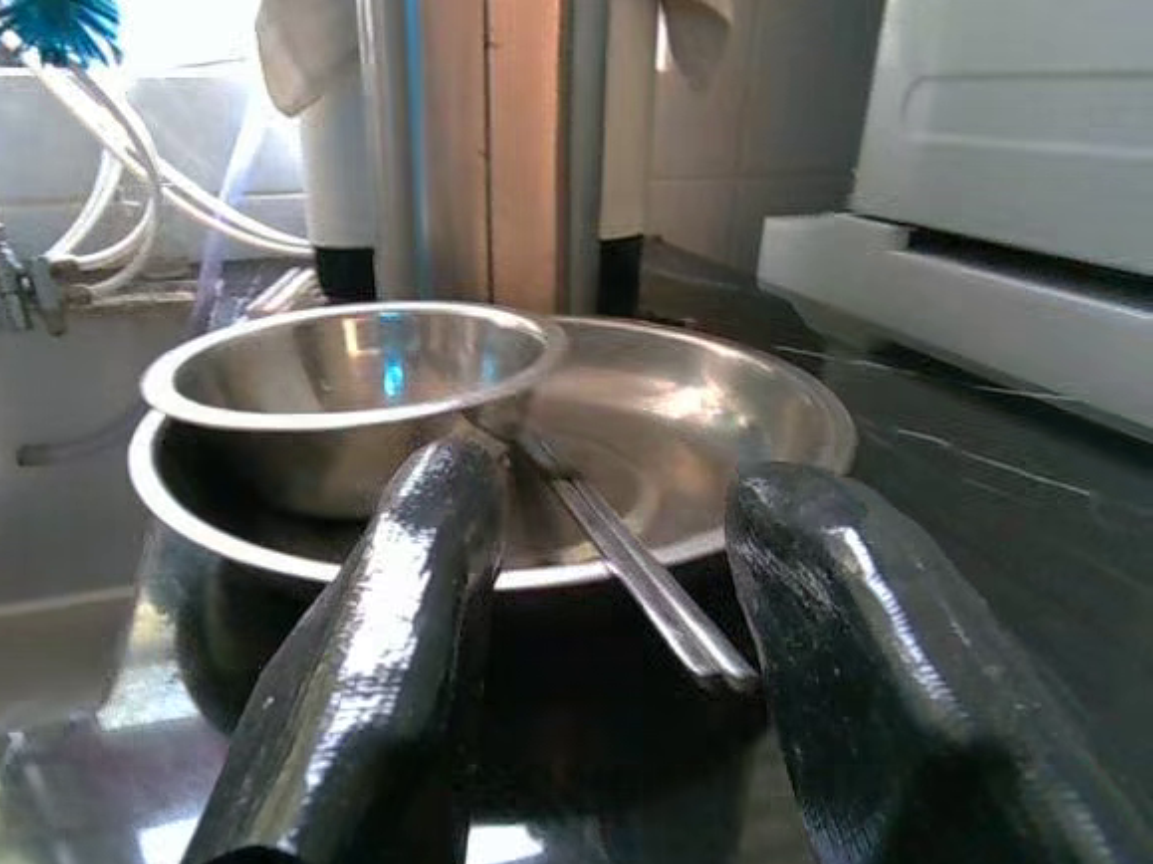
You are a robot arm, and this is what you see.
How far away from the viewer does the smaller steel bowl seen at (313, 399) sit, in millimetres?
260 millimetres or so.
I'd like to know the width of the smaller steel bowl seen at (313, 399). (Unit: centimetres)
Maybe 9.3 centimetres.
